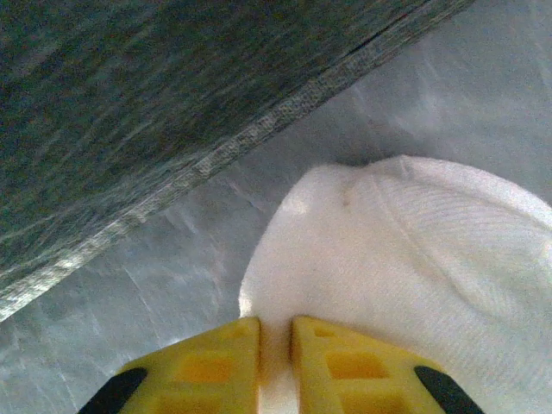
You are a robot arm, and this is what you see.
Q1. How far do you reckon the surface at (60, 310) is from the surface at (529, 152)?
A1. Around 0.148 metres.

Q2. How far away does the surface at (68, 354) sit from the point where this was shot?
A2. Around 0.118 metres.

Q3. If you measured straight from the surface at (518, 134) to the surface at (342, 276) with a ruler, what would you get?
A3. Around 0.052 metres.

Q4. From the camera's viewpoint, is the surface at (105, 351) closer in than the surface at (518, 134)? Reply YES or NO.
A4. NO.

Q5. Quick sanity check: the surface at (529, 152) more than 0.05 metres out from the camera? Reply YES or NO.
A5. YES.

